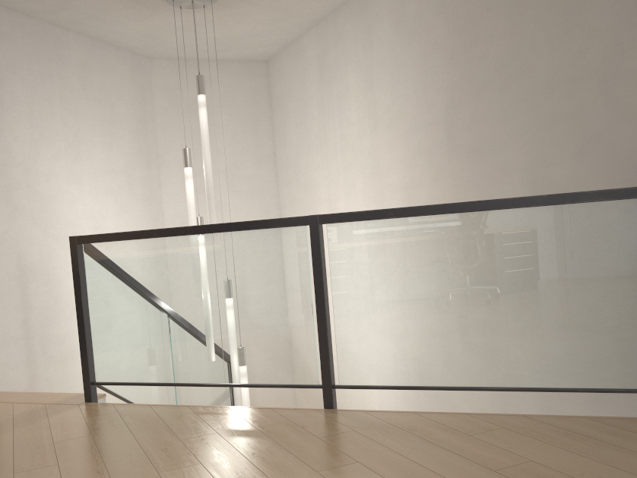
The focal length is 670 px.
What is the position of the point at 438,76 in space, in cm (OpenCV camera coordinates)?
(77, -105, 440)

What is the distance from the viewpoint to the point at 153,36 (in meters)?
5.86

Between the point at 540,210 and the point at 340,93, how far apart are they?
290cm

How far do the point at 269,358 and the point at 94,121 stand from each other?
10.3 ft

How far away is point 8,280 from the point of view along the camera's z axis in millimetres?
4688

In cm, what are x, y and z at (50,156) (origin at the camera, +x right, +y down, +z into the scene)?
(-207, -64, 518)

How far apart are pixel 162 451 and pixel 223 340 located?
0.84m

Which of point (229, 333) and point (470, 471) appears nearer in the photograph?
point (470, 471)

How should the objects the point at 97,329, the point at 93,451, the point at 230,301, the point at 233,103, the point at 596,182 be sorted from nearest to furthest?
the point at 93,451 → the point at 596,182 → the point at 230,301 → the point at 97,329 → the point at 233,103

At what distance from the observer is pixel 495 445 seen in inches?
107

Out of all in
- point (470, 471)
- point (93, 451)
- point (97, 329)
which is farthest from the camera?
point (97, 329)

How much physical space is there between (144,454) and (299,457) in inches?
28.0

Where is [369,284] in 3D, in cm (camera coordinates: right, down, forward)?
(25, 23, 337)

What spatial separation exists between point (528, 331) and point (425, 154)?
180 cm

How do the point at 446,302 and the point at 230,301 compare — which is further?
the point at 230,301

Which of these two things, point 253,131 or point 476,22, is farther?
point 253,131

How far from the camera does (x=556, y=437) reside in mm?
2775

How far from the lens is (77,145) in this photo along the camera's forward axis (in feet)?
18.0

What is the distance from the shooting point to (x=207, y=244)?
368 cm

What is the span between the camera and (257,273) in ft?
11.8

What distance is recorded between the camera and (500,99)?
3889 millimetres

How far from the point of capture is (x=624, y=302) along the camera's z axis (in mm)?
2977

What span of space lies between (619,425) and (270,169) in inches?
189
